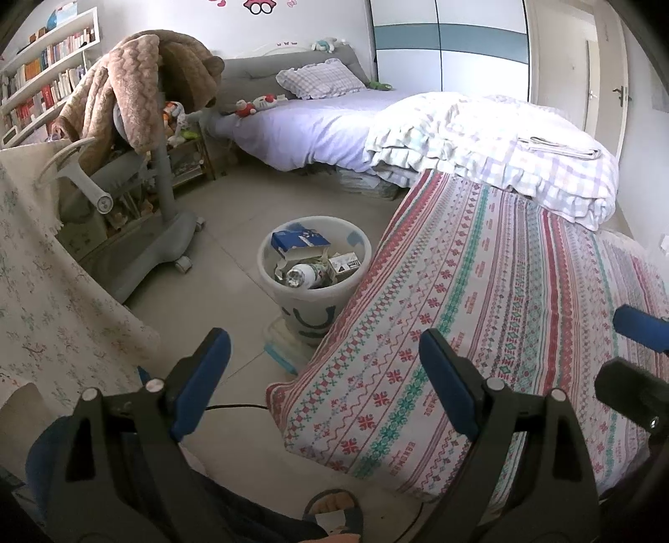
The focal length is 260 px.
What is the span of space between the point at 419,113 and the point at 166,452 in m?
0.70

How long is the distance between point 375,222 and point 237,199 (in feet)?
2.29

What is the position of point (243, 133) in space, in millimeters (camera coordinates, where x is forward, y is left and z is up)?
(1204, 443, 717)

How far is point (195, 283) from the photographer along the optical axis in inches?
30.27

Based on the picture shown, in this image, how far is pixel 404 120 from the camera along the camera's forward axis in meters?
0.54

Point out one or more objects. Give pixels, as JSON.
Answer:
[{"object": "bottle", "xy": [305, 275]}]

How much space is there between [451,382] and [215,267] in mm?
857

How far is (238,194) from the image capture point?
1241 millimetres

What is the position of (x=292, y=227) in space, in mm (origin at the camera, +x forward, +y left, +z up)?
(460, 60, 69)

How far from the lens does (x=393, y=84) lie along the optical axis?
2168 mm

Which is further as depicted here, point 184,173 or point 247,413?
point 184,173

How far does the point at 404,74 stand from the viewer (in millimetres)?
1979

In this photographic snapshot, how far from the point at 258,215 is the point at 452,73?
2195mm

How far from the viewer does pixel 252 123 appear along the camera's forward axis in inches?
44.25

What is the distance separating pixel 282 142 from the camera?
3.353 feet

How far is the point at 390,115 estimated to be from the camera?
58.5cm

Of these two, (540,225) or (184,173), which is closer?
(540,225)
